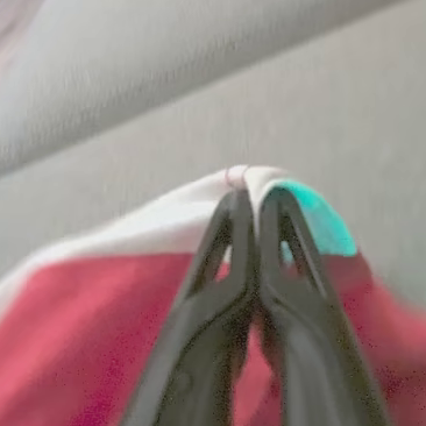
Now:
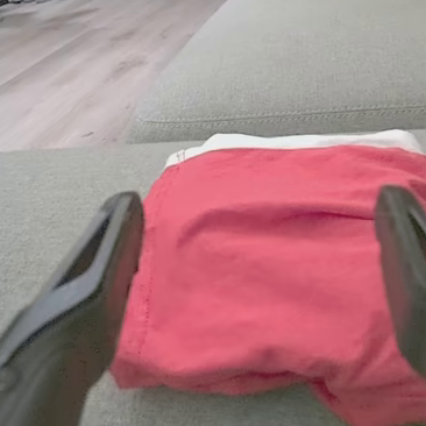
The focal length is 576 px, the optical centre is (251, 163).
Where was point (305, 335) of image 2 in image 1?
out of view
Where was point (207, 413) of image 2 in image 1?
out of view
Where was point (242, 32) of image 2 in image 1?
out of view
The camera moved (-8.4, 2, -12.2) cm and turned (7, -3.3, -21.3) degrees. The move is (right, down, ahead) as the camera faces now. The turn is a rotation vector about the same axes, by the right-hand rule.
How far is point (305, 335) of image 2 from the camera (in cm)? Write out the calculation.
Match in image 1: out of view, so can't triangulate
Depth ~ 21.3 cm
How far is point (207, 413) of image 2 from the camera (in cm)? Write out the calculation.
Match in image 1: out of view, so can't triangulate
Depth ~ 23.2 cm
